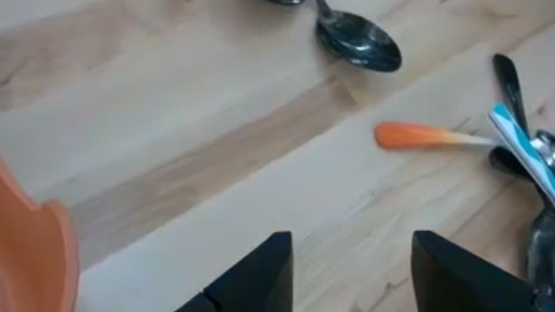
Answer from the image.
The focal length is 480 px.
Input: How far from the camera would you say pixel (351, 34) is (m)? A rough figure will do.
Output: Its depth is about 0.31 meters.
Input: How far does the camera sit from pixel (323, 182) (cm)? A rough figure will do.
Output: About 28 centimeters.
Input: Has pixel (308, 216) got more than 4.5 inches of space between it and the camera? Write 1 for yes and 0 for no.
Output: 1
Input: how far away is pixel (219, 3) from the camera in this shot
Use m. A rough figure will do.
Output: Looks like 0.31 meters.
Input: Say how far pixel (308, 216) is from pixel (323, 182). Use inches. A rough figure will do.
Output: Around 1 inch.
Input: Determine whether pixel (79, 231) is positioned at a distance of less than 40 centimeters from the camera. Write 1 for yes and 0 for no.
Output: 1
